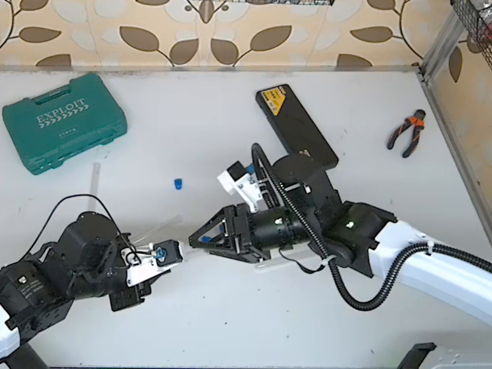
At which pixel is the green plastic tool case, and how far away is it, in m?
(48, 128), 1.048 m
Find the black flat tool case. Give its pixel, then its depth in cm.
(287, 118), 110.7 cm
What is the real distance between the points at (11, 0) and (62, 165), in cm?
41.1
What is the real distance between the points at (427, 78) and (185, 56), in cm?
64.7
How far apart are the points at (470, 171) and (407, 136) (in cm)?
16.9
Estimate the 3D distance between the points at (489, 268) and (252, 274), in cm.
47.0
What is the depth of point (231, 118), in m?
1.122
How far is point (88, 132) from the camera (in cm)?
103.9
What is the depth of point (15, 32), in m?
1.182
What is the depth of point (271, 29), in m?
1.170
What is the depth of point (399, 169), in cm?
104.1
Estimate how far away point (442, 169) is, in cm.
104.1
